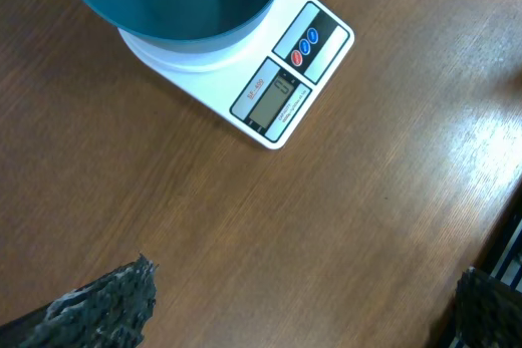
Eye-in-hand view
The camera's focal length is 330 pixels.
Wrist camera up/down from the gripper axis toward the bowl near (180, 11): up
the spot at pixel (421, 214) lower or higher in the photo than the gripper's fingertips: higher
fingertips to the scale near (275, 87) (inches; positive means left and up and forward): (+1.4, +0.1, +10.0)
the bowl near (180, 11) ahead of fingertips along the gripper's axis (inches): 10.1
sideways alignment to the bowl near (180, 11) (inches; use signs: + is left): +4.7
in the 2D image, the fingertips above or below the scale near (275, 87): below
